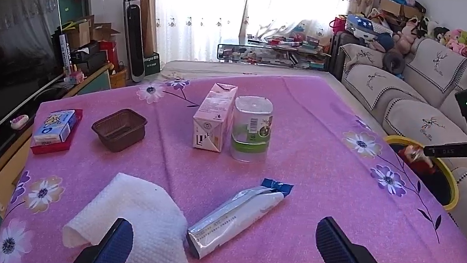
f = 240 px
<question>Which way should the gripper drift, left or right, to steer clear of the white tissue?</question>
<answer>right</answer>
<question>Seen from the camera, does reaching the silver tube from its left put the hand between the white tissue and the silver tube?</question>
<answer>yes</answer>
